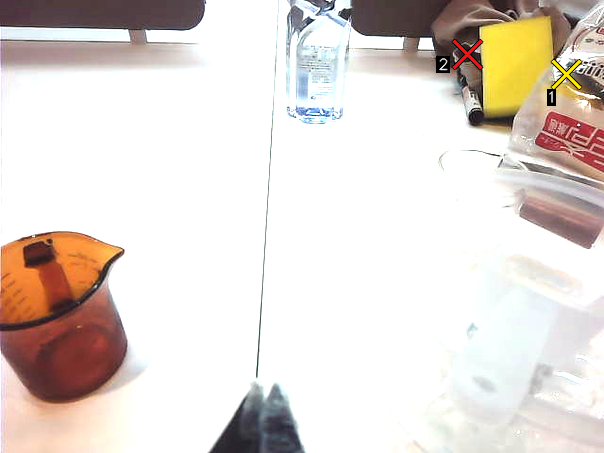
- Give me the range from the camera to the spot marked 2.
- 20.4 inches
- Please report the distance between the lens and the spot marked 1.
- 13.6 inches
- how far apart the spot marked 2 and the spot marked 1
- 7.6 inches
